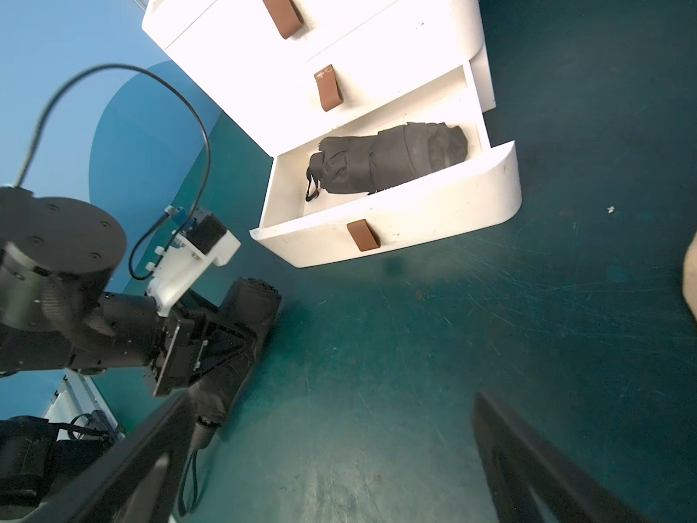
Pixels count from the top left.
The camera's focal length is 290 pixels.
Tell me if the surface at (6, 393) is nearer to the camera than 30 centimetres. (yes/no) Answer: No
